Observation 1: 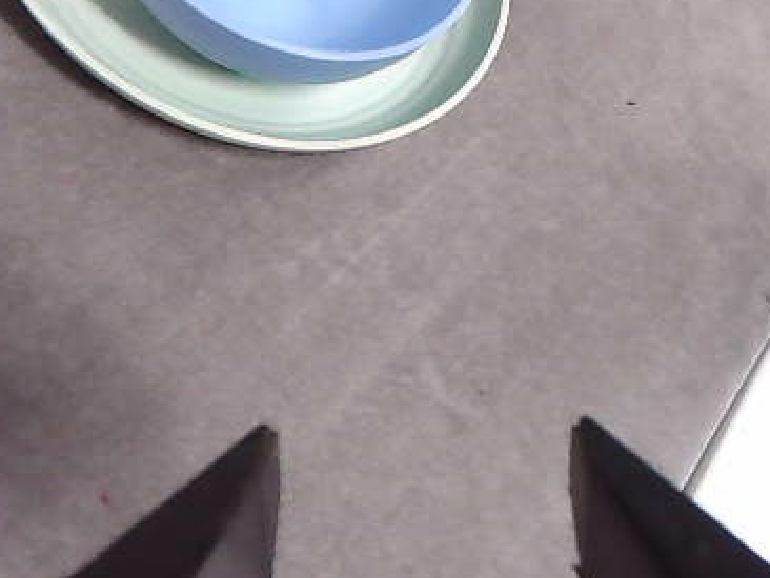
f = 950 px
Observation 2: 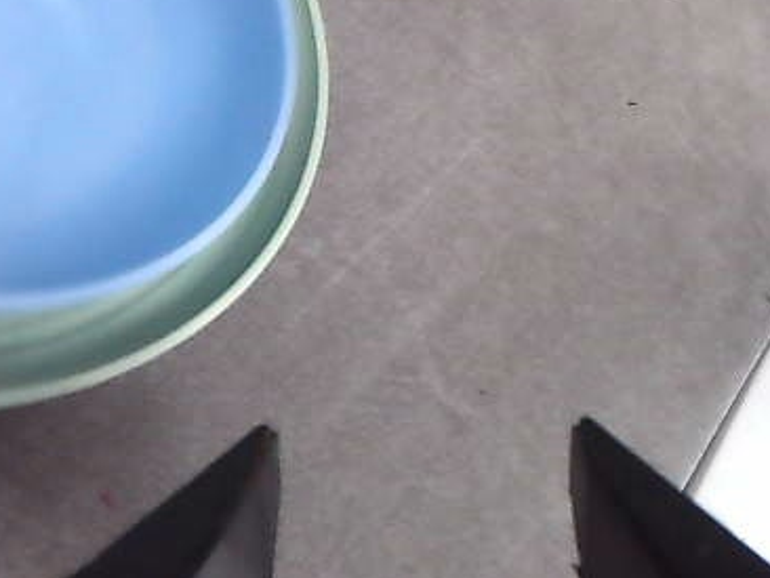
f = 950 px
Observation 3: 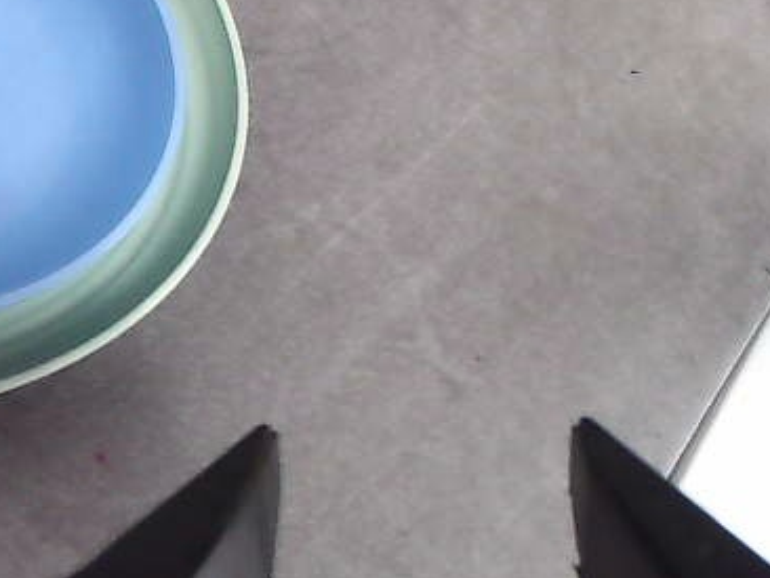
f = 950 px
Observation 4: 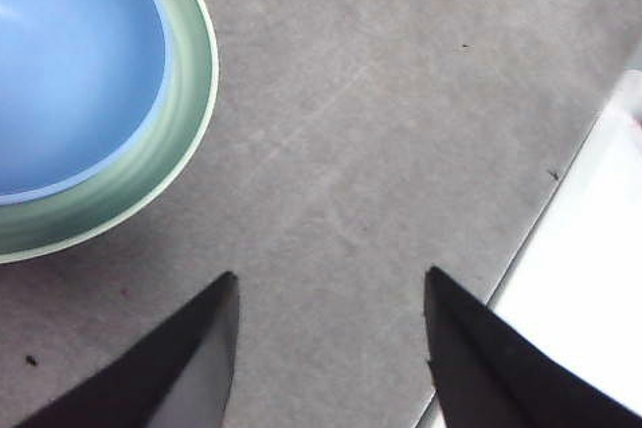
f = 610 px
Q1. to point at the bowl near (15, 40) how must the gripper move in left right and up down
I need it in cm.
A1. 15 to the left; 2 up

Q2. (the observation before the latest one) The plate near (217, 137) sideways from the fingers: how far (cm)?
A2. 7 to the left

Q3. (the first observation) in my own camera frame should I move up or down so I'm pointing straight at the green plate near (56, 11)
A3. up

